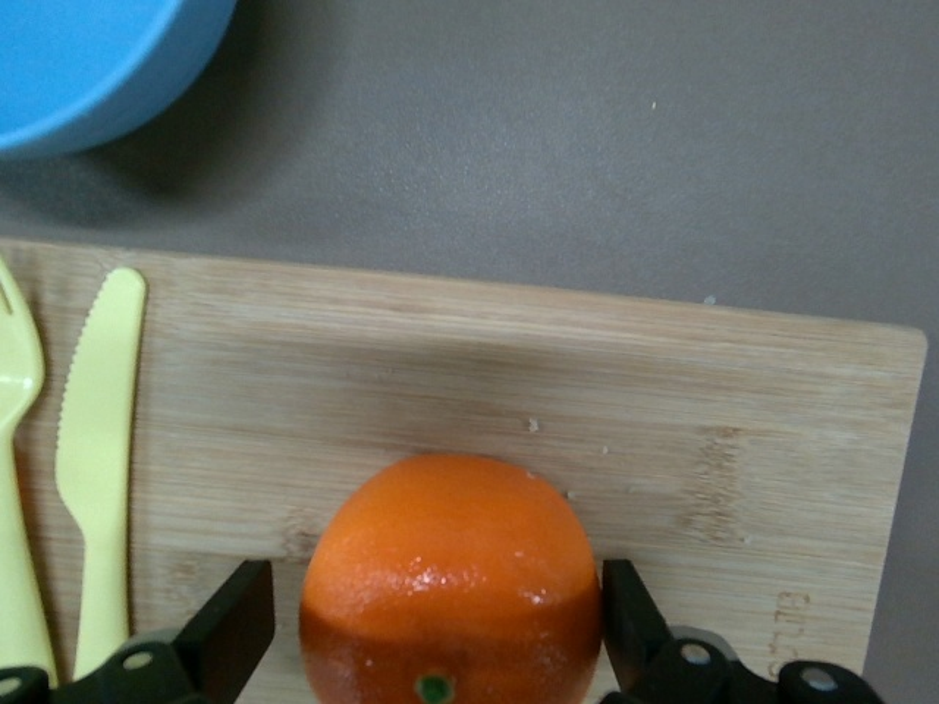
Looking at this frame, how far are the fingertips from the orange seen at (452, 581)?
Answer:
about 0.046 metres
